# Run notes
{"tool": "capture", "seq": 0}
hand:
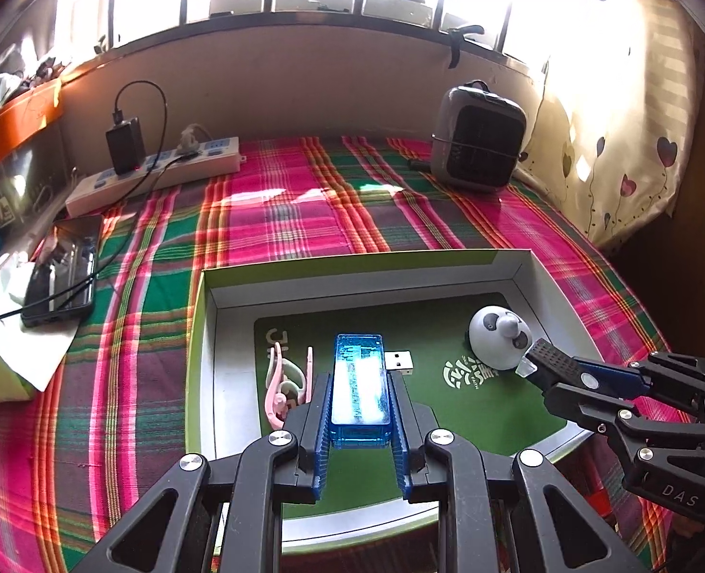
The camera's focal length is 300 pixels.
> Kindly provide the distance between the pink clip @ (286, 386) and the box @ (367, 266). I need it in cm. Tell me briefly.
8.9 centimeters
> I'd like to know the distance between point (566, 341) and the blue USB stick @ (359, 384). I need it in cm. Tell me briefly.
Around 17.1 centimeters.
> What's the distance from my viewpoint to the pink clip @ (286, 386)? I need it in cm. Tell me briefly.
Depth: 13.7 centimeters.
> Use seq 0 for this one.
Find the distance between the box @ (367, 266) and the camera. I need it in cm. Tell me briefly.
Somewhere near 18.4 centimeters.
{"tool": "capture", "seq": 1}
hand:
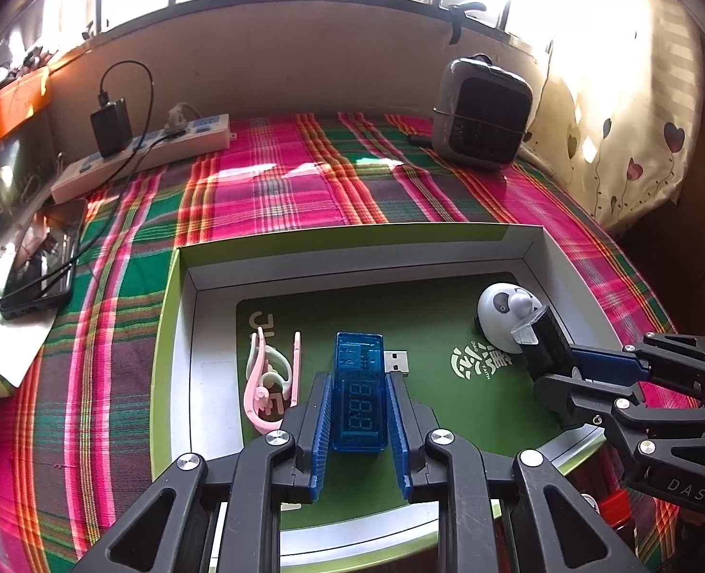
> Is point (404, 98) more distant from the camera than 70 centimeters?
Nope
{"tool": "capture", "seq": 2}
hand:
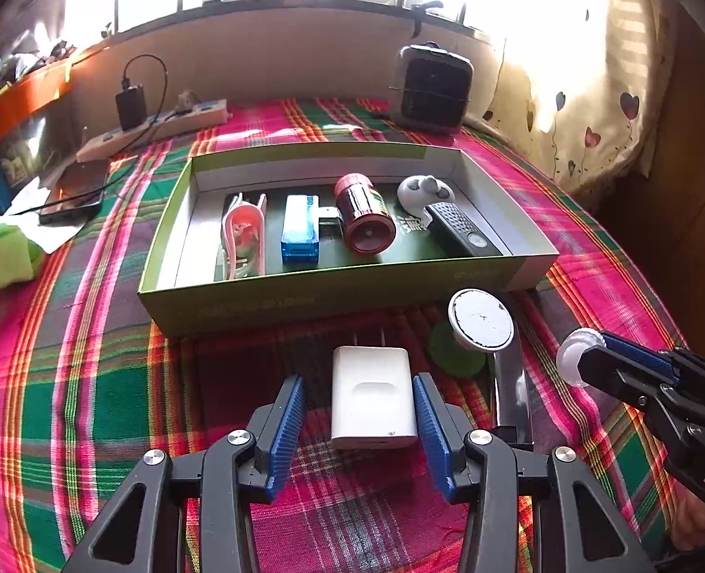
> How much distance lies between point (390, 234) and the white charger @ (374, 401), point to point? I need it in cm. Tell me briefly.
roughly 10.1 centimeters
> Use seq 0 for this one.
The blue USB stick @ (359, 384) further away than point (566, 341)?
Nope
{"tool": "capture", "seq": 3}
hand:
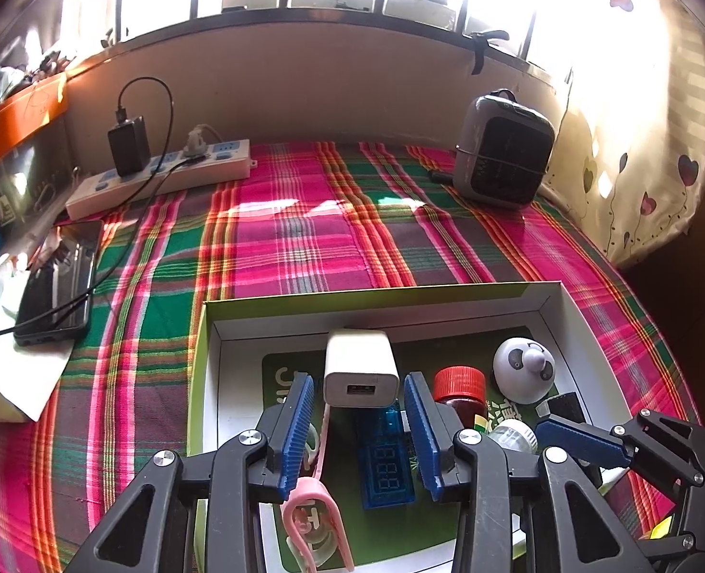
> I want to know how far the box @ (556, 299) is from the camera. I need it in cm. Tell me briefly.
About 18.8 centimeters.
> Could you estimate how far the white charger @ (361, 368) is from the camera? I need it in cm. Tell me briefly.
About 12.4 centimeters from the camera.
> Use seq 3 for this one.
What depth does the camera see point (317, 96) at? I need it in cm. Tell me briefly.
Approximately 38.2 centimeters.
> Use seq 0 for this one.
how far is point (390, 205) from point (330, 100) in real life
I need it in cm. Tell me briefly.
Somewhere around 26.5 centimeters.
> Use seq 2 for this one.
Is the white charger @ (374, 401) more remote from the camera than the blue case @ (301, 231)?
Nope
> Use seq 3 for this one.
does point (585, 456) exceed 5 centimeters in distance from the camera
Yep
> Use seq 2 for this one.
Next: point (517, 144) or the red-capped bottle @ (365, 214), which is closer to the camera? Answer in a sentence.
That's the red-capped bottle @ (365, 214).
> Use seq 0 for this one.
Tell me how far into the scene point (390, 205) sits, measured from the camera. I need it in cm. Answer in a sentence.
I'd estimate 29.5 centimeters.
